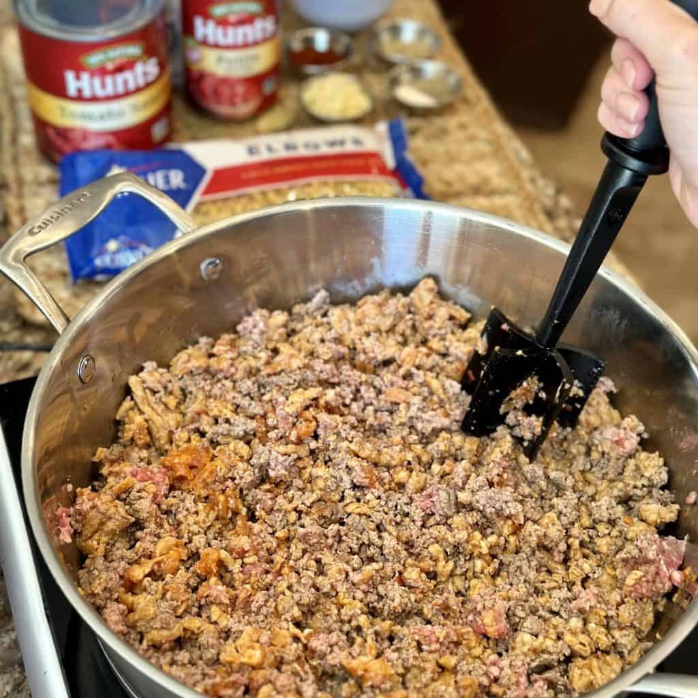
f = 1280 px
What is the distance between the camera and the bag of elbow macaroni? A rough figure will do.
About 89 cm.
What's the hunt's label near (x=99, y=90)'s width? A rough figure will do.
About 10 cm.
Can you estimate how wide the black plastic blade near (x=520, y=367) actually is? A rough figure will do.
About 7 cm.
